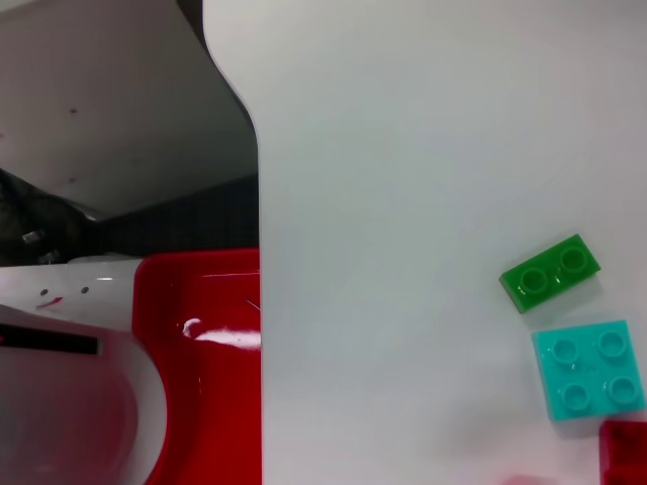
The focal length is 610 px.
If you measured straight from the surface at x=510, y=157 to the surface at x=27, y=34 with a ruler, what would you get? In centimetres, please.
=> 48.6 centimetres
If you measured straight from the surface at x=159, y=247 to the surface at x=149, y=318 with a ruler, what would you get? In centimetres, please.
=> 29.6 centimetres
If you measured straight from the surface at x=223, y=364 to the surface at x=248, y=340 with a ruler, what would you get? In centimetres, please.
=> 4.0 centimetres
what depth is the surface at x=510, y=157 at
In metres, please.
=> 0.246 metres
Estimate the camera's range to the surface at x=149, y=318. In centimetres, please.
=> 71.1 centimetres
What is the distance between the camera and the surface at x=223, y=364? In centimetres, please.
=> 73.3 centimetres
